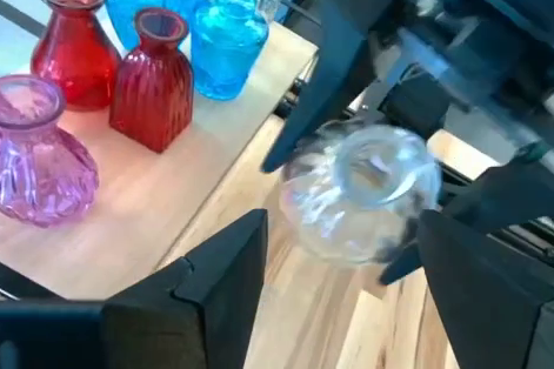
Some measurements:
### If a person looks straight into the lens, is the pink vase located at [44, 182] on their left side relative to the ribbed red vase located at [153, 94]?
no

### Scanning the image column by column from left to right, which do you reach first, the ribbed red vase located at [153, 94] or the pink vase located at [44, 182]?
the pink vase

